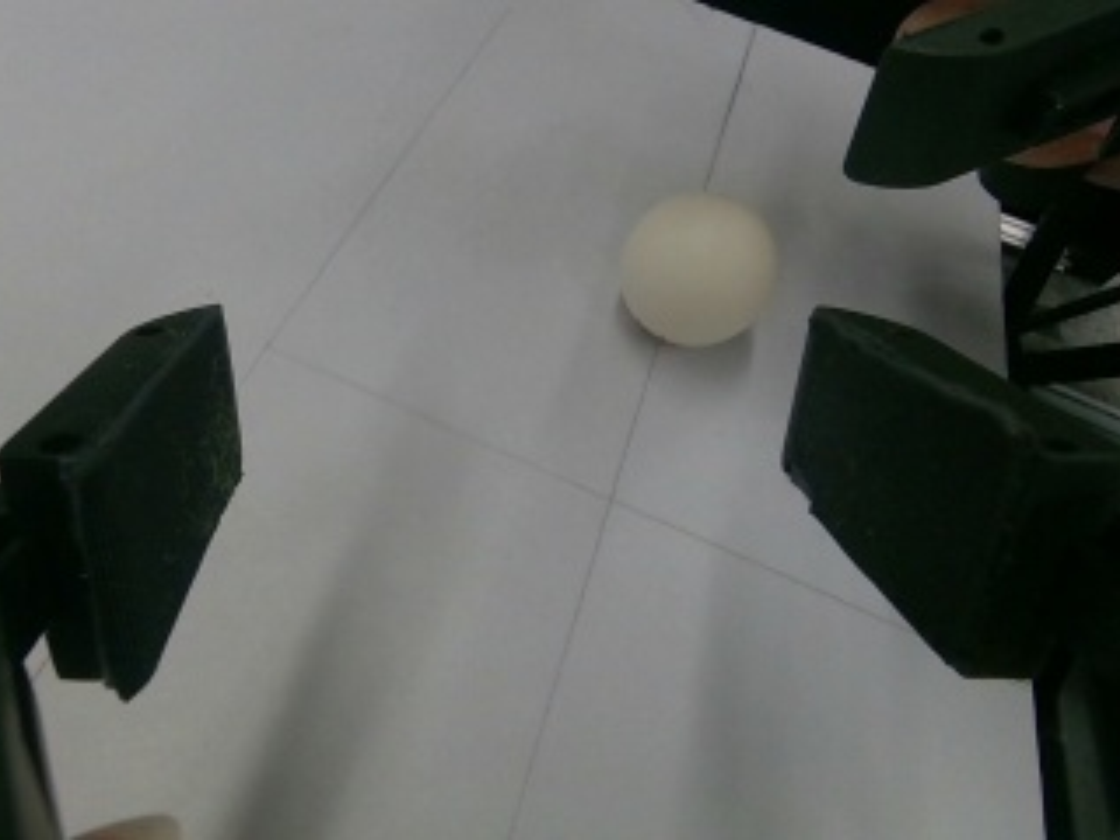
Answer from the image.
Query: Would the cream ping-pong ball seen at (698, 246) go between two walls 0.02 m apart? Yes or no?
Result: no
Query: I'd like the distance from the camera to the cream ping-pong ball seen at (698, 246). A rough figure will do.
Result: I'd estimate 19 cm.
